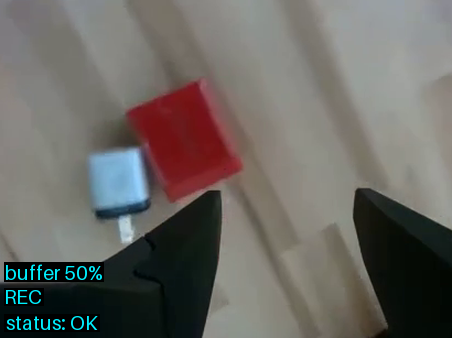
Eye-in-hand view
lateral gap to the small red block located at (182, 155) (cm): 5.3 left
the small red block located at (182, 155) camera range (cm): 19.0
